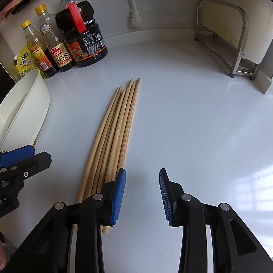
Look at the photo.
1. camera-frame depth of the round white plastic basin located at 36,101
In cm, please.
18.7 cm
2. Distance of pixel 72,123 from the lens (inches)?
8.2 in
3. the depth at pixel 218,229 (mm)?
49 mm
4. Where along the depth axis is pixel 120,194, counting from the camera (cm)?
9.1 cm
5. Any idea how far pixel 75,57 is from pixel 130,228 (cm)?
39.3 cm
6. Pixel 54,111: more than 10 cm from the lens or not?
yes
